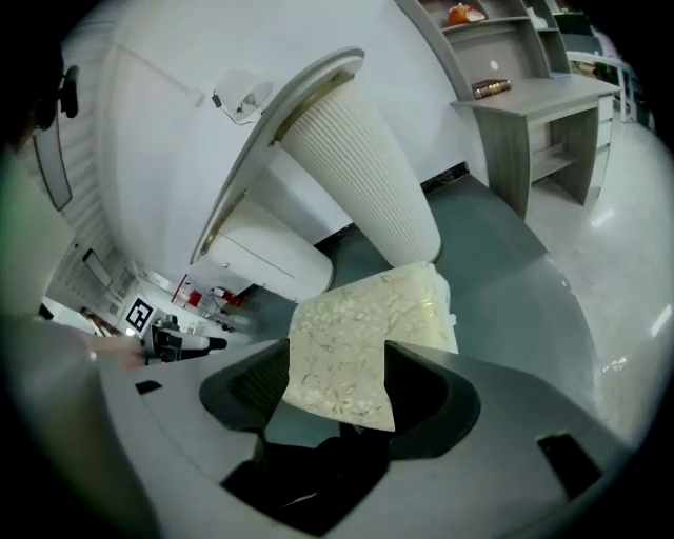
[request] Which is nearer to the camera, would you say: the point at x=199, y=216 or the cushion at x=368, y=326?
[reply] The cushion at x=368, y=326.
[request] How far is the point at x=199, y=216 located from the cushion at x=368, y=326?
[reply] 59 centimetres.
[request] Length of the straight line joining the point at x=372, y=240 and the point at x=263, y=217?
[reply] 55 centimetres.
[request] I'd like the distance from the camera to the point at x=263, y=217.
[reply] 75 centimetres.
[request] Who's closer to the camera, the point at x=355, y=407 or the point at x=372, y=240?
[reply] The point at x=355, y=407.
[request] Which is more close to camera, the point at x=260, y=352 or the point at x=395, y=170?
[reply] The point at x=260, y=352.
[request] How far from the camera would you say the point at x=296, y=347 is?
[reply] 32 centimetres.
